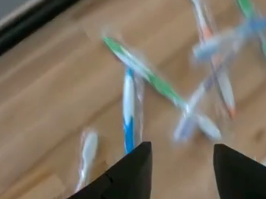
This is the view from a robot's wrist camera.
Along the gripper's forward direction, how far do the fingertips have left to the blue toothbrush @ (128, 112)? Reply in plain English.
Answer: Roughly 17.3 cm.
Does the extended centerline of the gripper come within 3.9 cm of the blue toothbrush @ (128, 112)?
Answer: no
